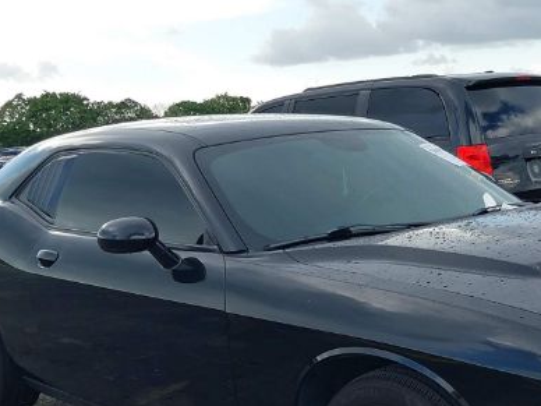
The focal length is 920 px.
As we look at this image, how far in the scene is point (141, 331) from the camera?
3.78 m

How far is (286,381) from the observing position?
10.2 ft

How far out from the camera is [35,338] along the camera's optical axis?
181 inches

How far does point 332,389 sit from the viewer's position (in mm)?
3029

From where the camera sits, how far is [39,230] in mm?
4647

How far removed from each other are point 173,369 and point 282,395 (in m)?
0.65

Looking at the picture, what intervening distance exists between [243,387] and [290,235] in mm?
603

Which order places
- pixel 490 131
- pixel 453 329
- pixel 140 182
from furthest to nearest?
1. pixel 490 131
2. pixel 140 182
3. pixel 453 329

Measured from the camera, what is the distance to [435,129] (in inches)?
309

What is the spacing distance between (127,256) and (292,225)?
0.78m

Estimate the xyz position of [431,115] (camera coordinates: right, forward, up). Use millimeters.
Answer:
(1391, 7916, 761)

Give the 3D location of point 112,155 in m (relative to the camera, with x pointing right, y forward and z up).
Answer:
(-0.71, 4.35, 0.21)

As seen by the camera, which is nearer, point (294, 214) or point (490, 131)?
point (294, 214)

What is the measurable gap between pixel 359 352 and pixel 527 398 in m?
0.61

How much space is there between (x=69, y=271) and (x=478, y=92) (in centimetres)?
471

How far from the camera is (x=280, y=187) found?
375cm

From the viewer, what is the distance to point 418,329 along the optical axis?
265 cm

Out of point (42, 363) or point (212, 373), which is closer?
point (212, 373)

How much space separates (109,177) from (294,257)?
134 cm

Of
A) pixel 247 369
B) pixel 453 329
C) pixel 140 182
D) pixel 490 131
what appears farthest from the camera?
pixel 490 131

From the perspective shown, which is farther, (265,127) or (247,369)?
(265,127)

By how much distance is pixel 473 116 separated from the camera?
7.70 metres

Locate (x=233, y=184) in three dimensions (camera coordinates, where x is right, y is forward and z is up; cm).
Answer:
(-14, 371, 7)
